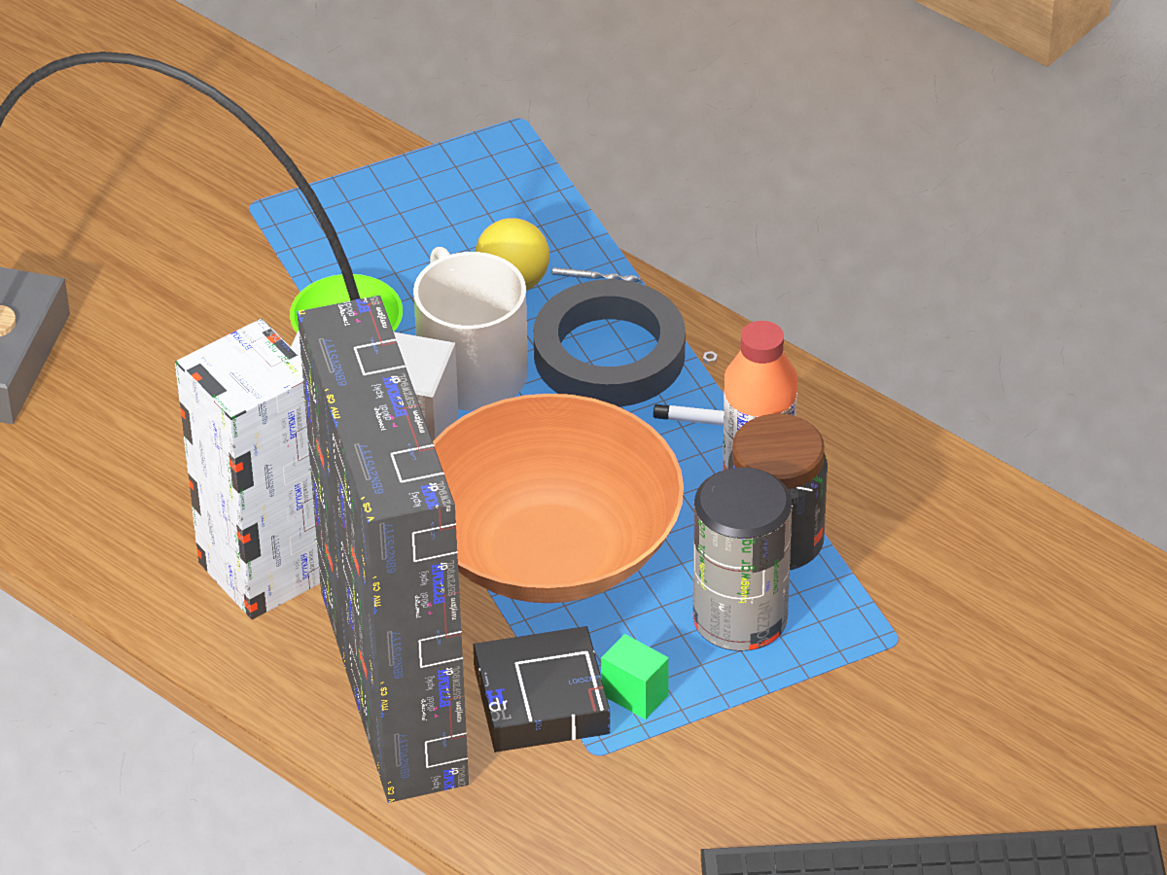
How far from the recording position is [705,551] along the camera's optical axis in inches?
105.43

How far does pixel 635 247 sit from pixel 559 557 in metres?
1.35

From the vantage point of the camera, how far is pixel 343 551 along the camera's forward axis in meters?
2.60

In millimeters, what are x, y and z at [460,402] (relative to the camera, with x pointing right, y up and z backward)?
(-90, 25, -2902)

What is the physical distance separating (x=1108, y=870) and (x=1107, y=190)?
1.70 m

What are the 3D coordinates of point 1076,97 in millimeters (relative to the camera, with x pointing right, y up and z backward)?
(532, 367, -4277)

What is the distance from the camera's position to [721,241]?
4121mm

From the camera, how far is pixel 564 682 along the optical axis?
2684 millimetres

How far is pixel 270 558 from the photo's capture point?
2.73 metres

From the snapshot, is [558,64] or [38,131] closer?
[38,131]

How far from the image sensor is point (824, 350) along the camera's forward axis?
4004 mm

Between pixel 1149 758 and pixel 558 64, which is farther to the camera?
pixel 558 64

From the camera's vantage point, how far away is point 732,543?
265.6cm

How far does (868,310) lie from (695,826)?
148.4 centimetres

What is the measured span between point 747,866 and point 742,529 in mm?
229

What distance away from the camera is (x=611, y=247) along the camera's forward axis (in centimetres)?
303.0

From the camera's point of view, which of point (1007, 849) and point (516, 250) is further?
point (516, 250)

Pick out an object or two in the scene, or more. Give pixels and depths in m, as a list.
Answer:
- can [741, 558]: 2.665 m
